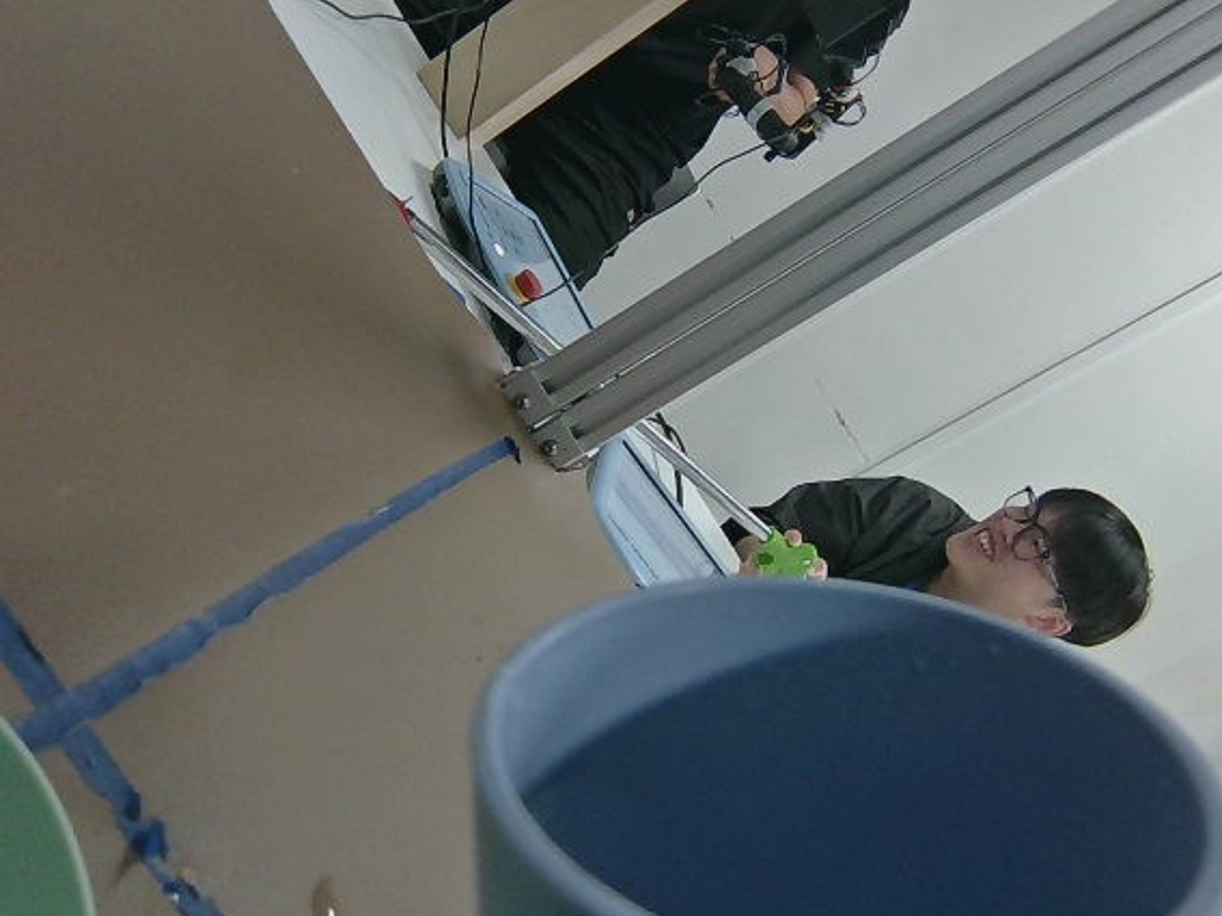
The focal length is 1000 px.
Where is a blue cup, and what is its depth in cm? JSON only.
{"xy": [736, 772], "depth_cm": 15.7}
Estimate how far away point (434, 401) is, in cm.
52.2
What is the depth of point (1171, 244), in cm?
237.1
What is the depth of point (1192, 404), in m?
2.430
